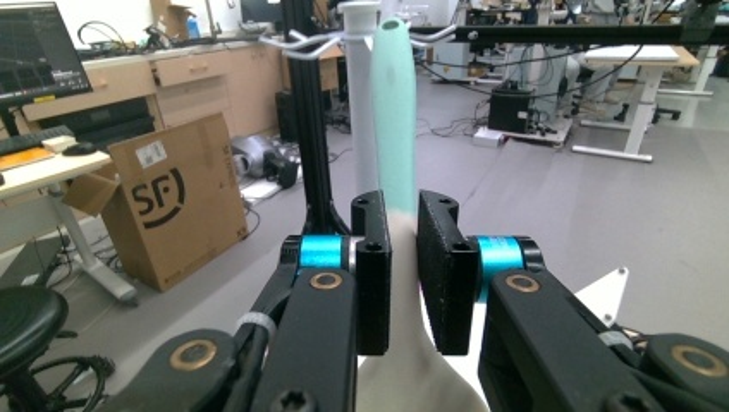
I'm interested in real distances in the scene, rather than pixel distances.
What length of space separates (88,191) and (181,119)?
1.37 metres

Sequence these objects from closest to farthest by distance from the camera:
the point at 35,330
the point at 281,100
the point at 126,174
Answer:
1. the point at 35,330
2. the point at 126,174
3. the point at 281,100

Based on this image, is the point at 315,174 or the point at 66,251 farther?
the point at 66,251

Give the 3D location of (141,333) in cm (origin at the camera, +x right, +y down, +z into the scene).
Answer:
(-83.1, 47.7, 138.1)

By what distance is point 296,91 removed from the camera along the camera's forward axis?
4.230 feet

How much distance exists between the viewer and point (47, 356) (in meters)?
1.30

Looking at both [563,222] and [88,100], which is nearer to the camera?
[563,222]

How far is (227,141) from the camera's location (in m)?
1.74

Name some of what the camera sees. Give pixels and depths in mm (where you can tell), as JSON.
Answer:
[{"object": "hooks", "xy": [296, 42]}, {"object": "pole", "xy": [361, 95]}, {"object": "cardboard box", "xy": [167, 201], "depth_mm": 1522}]

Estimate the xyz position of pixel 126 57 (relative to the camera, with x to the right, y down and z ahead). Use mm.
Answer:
(-1484, -927, 2303)

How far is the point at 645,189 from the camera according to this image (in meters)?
2.24

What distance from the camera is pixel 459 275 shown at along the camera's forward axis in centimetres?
7.4

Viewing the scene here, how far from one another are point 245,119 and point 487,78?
344.0 cm

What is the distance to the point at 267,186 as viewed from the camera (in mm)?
2438

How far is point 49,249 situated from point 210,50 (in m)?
1.64

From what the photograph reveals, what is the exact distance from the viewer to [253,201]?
2.26m

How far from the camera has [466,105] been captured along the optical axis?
13.773 ft

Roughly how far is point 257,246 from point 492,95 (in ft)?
7.38
